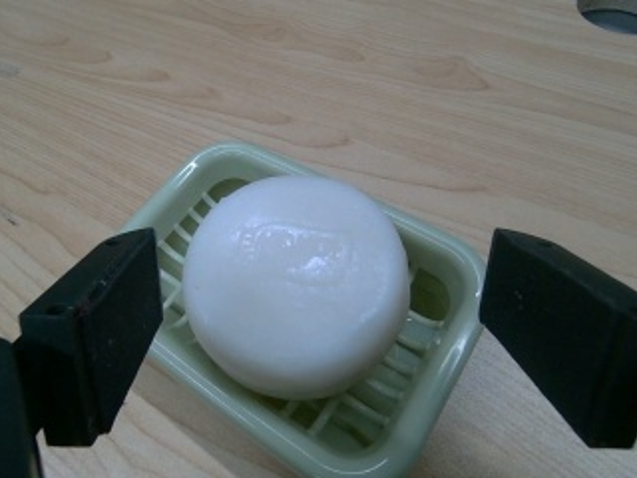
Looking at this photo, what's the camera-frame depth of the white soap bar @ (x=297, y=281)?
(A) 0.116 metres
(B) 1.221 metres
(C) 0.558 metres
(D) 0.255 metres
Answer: (A) 0.116 metres
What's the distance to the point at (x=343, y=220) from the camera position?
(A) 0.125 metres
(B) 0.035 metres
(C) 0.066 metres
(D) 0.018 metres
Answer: (A) 0.125 metres
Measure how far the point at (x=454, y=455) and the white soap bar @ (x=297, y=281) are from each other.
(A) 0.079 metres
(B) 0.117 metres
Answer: (A) 0.079 metres
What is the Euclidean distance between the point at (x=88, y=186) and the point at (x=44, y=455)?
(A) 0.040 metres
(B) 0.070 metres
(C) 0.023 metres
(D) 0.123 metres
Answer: (D) 0.123 metres
